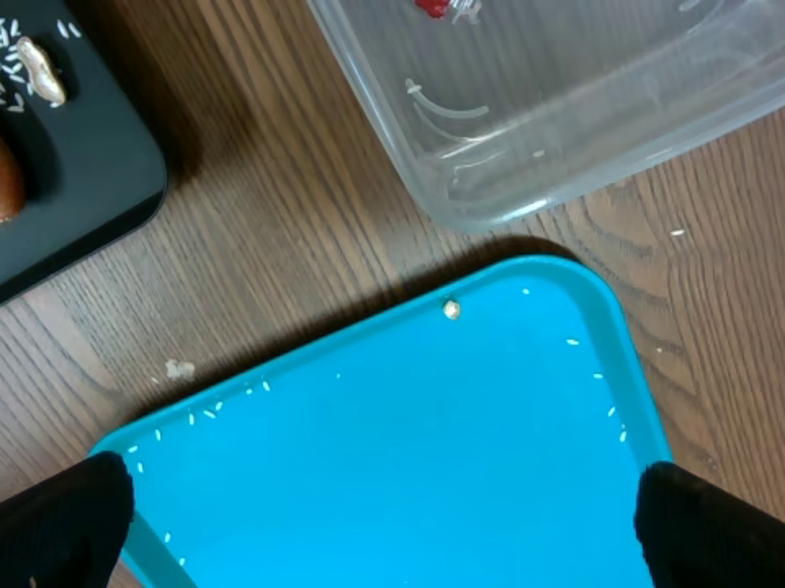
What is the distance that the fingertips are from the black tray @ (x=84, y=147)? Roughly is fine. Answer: 9 inches from the fingertips.
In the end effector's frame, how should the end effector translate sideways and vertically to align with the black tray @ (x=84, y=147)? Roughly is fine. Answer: Shift 5 inches to the left and 1 inch up.
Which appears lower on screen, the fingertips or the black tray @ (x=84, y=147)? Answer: The fingertips are lower in the picture.
